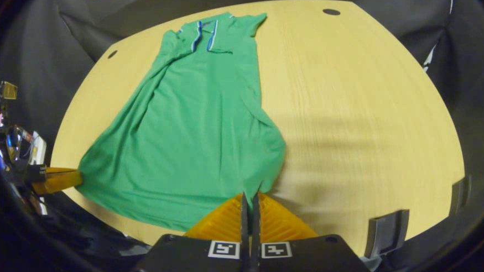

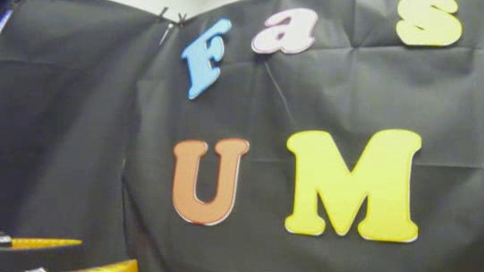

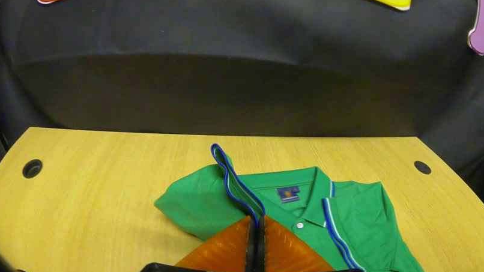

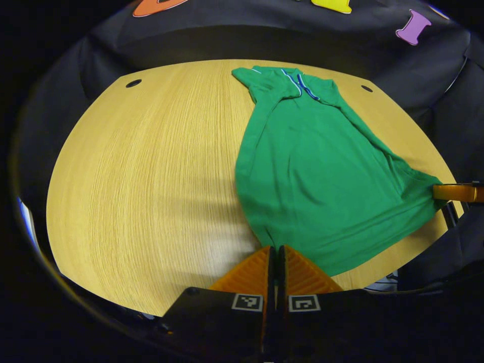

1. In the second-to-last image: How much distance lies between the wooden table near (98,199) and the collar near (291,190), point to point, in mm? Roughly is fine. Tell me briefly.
As the crow flies, the wooden table near (98,199) to the collar near (291,190) is 283 mm.
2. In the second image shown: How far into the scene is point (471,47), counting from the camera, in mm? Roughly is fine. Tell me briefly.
Seen from the camera, point (471,47) lies at a depth of 600 mm.
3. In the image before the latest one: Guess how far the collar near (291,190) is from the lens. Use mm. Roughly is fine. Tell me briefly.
The estimated depth of the collar near (291,190) from the camera is 258 mm.
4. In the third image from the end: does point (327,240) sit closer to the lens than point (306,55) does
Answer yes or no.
Yes
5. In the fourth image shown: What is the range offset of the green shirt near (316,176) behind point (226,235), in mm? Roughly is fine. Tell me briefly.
Measured from the camera, the green shirt near (316,176) sits behind point (226,235) by 33 mm.
